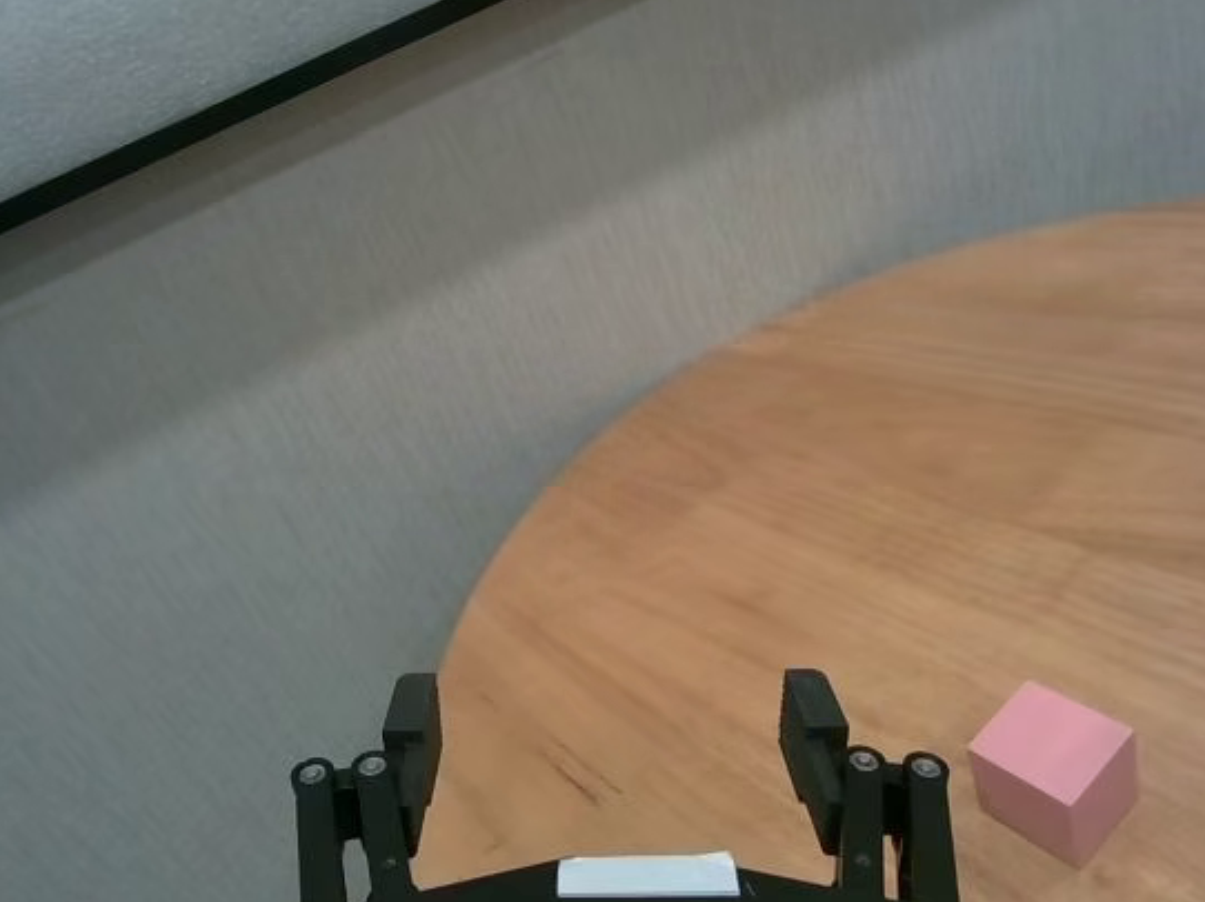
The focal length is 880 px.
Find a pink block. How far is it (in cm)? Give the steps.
Pixel: (1050, 760)
Edge pixels: (1016, 828), (1093, 711)
Span in pixels = sqrt((1093 - 1016)^2 + (828 - 711)^2) = 140 px
Physical span: about 4.0 cm
Distance from the camera = focal length * physical span / span in pixels = 880 * 4.0 / 140 = 25.1 cm
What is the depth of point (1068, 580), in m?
0.32
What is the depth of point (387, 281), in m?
0.47
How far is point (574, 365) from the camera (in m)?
0.54
